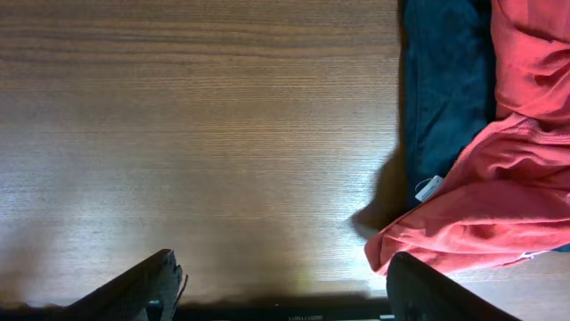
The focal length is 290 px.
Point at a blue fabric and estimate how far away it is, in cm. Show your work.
Pixel: (450, 103)
Edges: (405, 104), (495, 103)
Apparent size = √((495 - 405)² + (104 - 103)²) = 90 px
Real size ≈ 8.2 cm
Distance = focal length × real size / apparent size = 290 × 8.2 / 90 = 26.4 cm
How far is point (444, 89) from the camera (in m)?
0.264
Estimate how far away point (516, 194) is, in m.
0.265
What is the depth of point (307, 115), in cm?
29.9
